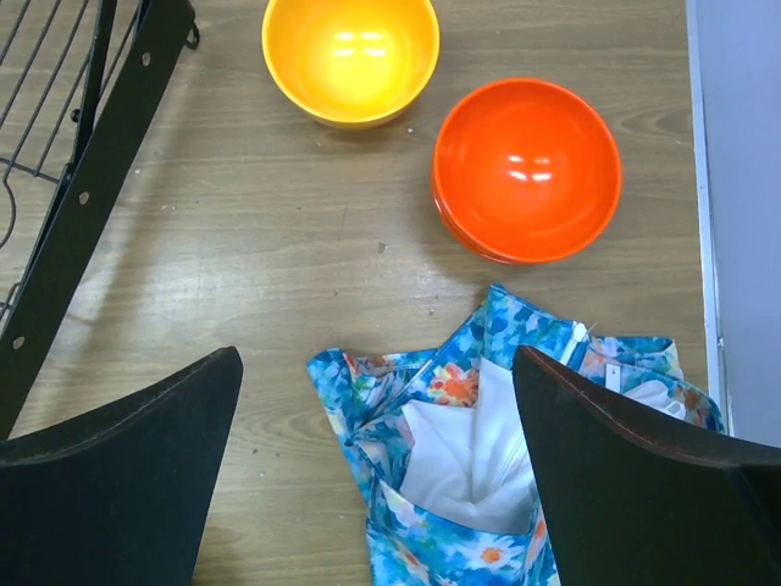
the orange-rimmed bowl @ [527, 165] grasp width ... 113 millimetres
